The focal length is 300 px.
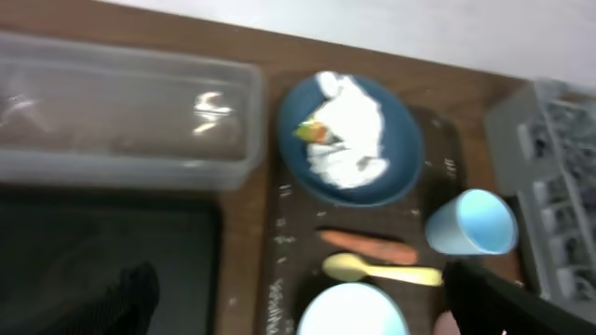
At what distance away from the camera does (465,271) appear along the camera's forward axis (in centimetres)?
8.4

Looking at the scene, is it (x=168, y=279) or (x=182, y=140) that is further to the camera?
(x=182, y=140)

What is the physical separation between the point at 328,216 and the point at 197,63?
243 mm

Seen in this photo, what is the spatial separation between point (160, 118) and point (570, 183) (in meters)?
0.538

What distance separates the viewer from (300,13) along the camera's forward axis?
0.474 meters

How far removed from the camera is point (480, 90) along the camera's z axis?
0.564 meters

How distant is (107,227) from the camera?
13.20 inches

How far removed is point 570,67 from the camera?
582 millimetres

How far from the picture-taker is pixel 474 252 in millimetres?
350

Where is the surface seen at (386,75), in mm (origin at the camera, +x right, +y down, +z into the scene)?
(148, -161, 524)

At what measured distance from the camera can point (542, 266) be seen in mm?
401

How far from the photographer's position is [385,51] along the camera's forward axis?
0.547 metres

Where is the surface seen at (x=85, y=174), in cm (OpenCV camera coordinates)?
(-21.1, 0.6, 29.3)

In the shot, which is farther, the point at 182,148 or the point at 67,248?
the point at 182,148

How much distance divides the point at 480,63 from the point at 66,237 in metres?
0.702

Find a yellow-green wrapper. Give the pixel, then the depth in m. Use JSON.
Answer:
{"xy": [312, 131], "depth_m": 0.416}

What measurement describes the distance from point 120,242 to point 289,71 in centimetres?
33.4

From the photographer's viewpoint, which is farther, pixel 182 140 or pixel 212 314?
pixel 182 140
